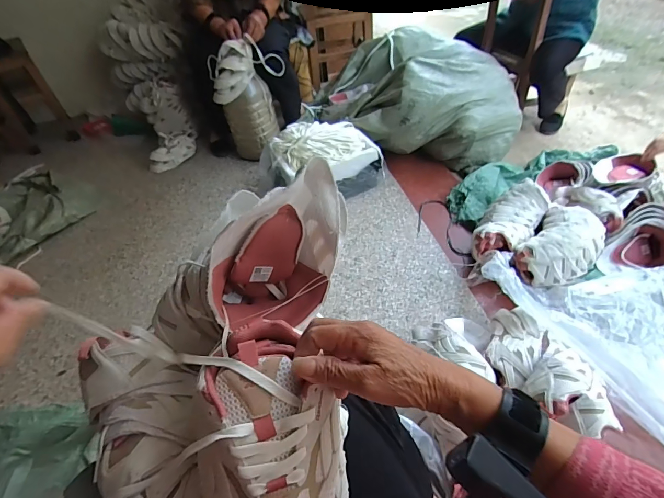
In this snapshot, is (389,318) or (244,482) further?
(389,318)

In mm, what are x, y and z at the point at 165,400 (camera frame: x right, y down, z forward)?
(-184, 167, 409)

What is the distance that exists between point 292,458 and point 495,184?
53.73 inches

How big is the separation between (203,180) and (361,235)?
0.778 m

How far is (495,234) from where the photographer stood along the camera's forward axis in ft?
3.490

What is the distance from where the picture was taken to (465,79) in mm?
1442

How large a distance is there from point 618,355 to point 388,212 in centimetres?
79.5

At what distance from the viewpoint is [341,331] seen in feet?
1.024

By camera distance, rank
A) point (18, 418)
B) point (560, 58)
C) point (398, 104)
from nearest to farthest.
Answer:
point (18, 418), point (398, 104), point (560, 58)

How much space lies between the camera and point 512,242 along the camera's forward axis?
3.466 feet

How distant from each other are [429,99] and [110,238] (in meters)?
1.297

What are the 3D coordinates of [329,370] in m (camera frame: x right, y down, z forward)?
(-0.002, 0.098, 0.300)

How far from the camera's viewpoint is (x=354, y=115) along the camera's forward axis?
5.189ft

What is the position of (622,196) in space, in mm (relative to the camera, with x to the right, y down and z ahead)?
(1028, -186, 1307)

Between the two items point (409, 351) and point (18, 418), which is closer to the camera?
point (409, 351)

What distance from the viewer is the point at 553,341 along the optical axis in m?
0.828

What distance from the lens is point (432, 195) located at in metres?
1.427

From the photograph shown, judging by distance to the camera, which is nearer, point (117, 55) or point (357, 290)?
point (357, 290)

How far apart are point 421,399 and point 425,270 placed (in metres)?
0.892

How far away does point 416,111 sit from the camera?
55.11 inches

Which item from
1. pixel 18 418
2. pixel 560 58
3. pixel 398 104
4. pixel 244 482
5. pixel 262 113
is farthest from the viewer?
pixel 560 58

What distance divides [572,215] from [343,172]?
74.3 cm

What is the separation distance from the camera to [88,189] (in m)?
1.562
